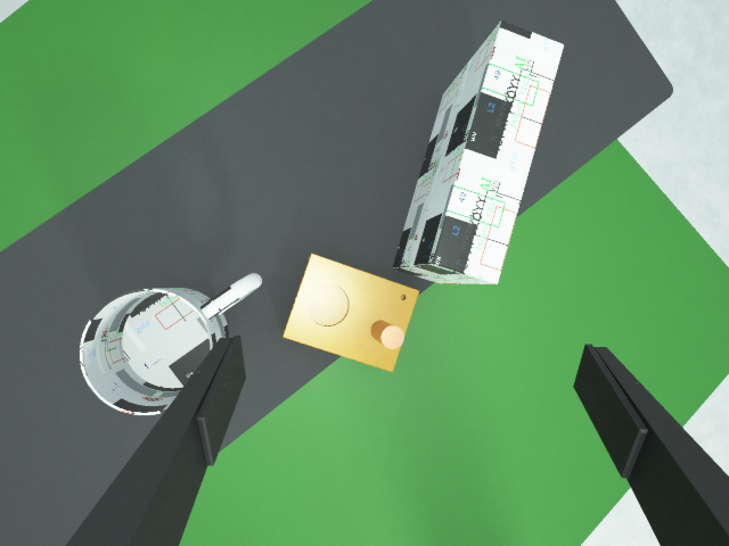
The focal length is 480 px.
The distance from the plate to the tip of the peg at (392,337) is 44 mm.
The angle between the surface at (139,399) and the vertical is 0 deg.
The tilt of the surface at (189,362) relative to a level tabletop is 0 deg.
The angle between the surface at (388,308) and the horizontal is 0 deg.
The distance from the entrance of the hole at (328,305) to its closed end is 7 mm.
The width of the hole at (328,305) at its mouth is 31 mm.
